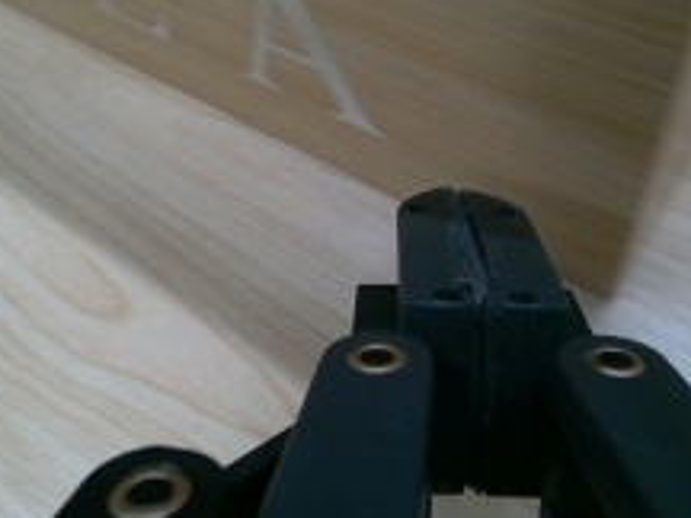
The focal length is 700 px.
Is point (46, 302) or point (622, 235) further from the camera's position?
point (46, 302)

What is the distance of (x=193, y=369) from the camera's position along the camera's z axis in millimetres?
131

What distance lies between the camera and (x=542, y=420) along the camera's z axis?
8.1 cm

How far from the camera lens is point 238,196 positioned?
5.88 inches

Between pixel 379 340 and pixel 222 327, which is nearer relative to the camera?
pixel 379 340

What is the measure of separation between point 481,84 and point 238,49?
5.6 cm

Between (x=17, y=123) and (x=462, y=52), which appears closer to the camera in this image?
(x=462, y=52)

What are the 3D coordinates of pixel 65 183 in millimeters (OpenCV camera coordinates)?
(-62, -17, 160)

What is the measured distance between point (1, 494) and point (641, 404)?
4.33 inches

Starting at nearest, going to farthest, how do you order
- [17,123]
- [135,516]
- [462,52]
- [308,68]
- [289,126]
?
[135,516]
[462,52]
[308,68]
[289,126]
[17,123]

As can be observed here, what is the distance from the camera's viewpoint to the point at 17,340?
141 millimetres

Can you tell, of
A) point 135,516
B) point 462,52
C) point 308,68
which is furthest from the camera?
point 308,68

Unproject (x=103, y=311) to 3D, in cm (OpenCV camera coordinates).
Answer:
(-4.7, 1.0, 14.1)

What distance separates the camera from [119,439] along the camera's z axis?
127 mm

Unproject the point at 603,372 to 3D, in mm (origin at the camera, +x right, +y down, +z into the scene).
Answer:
(27, 12, 71)

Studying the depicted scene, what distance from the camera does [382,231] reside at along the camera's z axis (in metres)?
0.139

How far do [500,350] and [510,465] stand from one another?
0.049 feet

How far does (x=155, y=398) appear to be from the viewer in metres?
0.130

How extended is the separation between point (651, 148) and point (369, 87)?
0.161 ft

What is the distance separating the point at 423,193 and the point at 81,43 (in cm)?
10.8

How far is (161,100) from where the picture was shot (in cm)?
16.7

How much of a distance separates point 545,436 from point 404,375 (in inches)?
0.87

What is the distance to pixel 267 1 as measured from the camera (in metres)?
0.117
